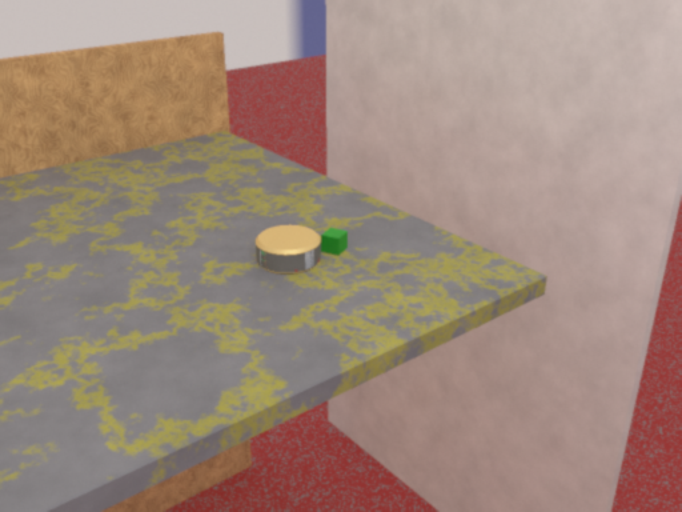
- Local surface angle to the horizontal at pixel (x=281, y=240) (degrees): 0 deg
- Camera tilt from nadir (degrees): 63 deg
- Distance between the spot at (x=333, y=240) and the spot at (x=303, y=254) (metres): 0.067 meters
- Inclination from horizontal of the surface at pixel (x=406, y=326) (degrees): 0 deg
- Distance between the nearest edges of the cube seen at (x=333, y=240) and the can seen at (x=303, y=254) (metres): 0.007 meters
